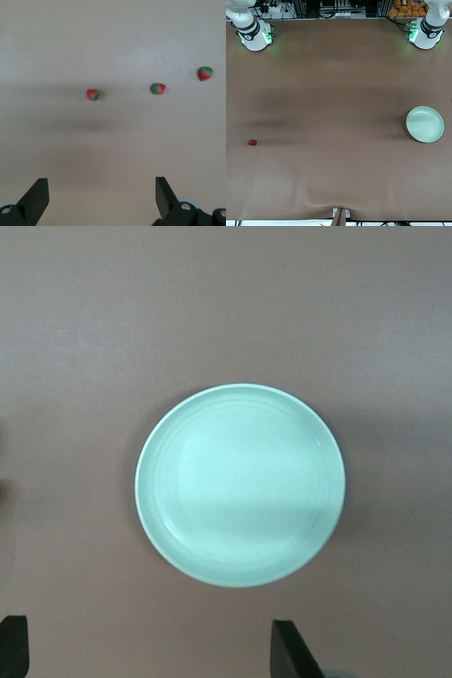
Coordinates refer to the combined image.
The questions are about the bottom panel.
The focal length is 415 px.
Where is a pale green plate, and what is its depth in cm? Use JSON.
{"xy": [240, 485], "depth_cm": 41.6}
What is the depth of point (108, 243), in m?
0.371
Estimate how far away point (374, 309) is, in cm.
37.4
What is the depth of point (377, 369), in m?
0.386
